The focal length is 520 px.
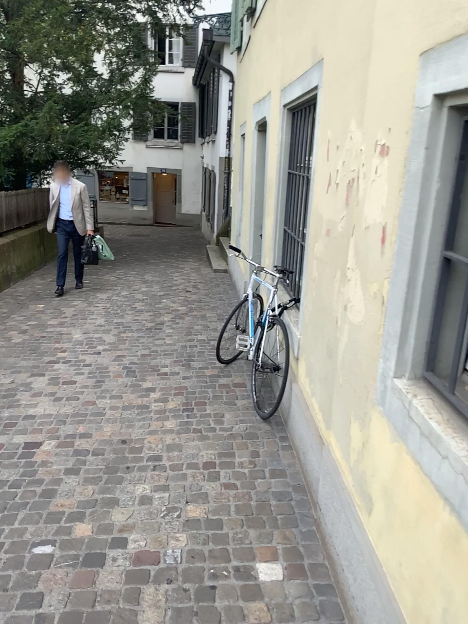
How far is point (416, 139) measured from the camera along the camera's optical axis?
4.70ft

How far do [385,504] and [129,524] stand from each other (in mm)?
1297

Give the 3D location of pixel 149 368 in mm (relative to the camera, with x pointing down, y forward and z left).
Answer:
(523, 4309, 701)

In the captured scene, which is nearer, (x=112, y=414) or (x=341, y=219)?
(x=341, y=219)

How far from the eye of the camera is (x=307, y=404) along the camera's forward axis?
272 cm

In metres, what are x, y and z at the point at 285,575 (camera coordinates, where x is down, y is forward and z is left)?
(1.07, 2.06, -0.21)

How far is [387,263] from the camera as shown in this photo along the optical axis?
5.12ft

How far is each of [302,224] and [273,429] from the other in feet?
4.74

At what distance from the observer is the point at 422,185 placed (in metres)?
1.43

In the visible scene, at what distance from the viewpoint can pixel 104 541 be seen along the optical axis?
224cm

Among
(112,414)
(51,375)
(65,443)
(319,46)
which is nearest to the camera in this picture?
(319,46)

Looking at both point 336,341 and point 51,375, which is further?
point 51,375

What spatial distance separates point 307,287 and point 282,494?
1.07m

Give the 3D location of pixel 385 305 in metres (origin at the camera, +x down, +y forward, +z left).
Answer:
(0.00, 1.57, -0.46)

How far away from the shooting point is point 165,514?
2.42 metres

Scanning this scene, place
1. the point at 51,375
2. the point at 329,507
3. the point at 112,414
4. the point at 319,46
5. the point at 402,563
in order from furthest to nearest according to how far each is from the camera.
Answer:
the point at 51,375, the point at 112,414, the point at 319,46, the point at 329,507, the point at 402,563

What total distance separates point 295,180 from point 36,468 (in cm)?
258

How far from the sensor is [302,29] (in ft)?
10.3

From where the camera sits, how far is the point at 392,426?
1.51 m

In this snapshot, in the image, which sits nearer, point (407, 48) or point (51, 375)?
point (407, 48)

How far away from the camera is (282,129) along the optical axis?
13.3 feet

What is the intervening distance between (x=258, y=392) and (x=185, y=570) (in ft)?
5.31

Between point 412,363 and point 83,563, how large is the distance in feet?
5.07
